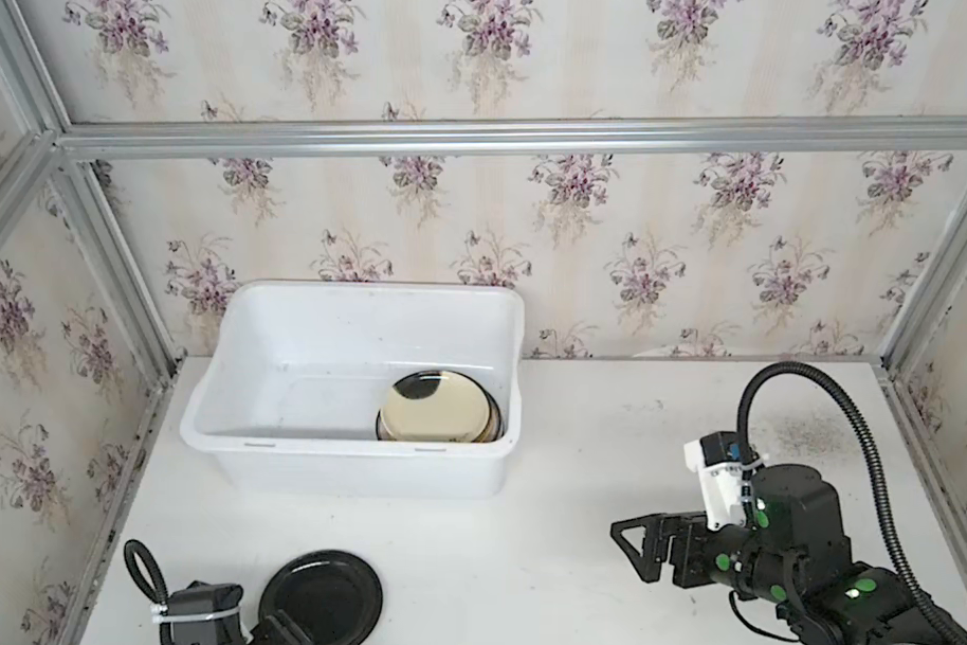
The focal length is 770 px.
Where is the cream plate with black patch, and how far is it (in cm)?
(425, 407), 110.3 cm
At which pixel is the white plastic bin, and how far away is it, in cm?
(285, 399), 119.0 cm
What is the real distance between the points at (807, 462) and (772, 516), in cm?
53.1
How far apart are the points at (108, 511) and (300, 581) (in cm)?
35.0
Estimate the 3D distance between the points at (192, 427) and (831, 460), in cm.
88.0
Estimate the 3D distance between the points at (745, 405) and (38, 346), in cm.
84.5
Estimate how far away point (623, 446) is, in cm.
114.2
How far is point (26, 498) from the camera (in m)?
0.932
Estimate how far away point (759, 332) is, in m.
1.263
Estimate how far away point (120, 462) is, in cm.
114.9
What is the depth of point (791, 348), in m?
1.288
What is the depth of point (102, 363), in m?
1.104
